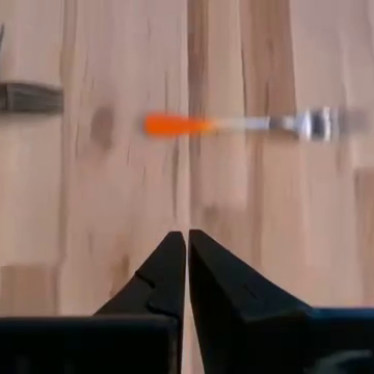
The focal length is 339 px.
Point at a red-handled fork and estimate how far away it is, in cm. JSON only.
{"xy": [241, 125], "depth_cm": 26.5}
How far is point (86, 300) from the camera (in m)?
0.23
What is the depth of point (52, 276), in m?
0.23
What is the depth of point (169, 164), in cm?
25.4
